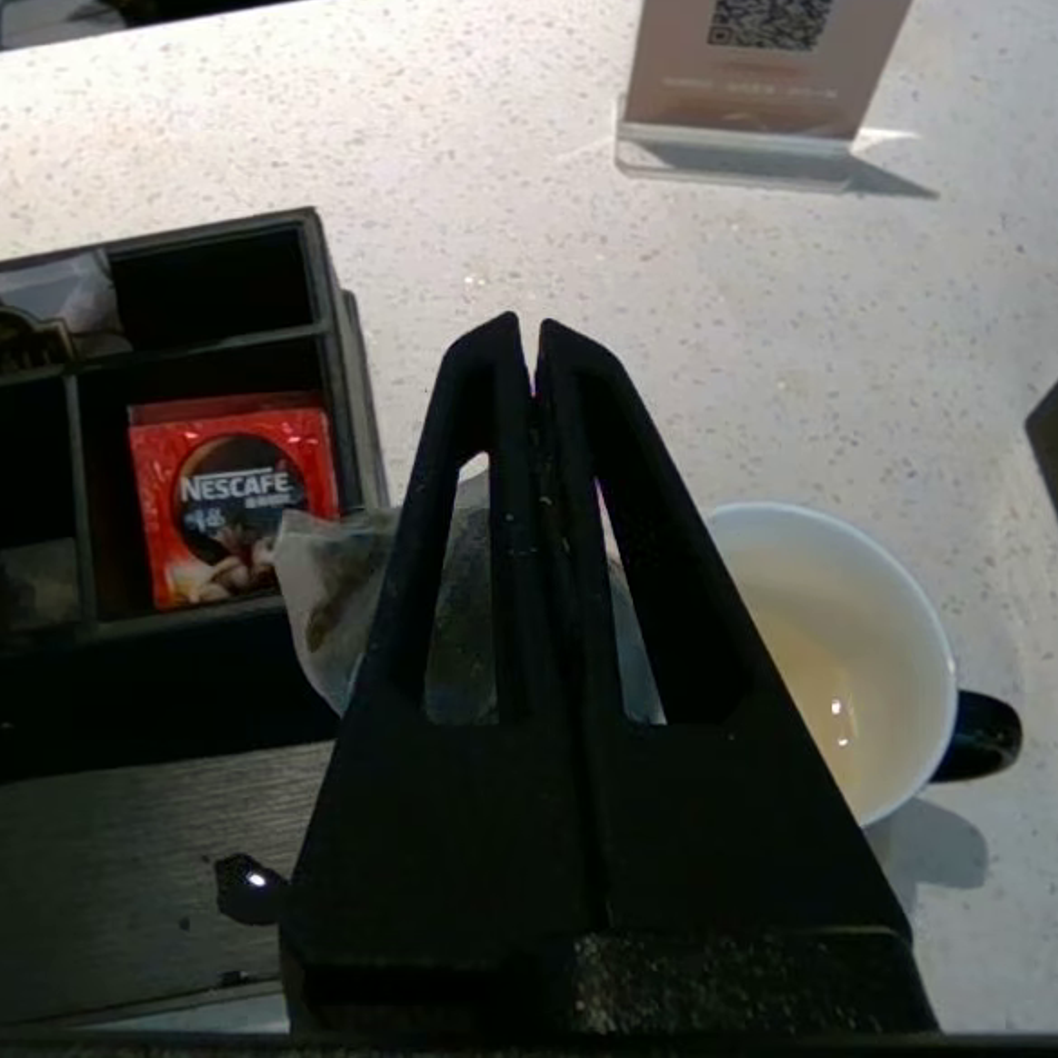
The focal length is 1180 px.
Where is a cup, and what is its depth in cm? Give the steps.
Pixel: (905, 729)
Edges: (800, 506), (943, 780)
Apparent span = sqrt((943 - 800)^2 + (780 - 506)^2) = 309 px
True span ≈ 7.8 cm
Depth = focal length * true span / apparent span = 1180 * 7.8 / 309 = 29.8 cm
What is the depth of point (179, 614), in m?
0.341
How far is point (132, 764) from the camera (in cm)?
39.0
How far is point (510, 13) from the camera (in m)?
0.550
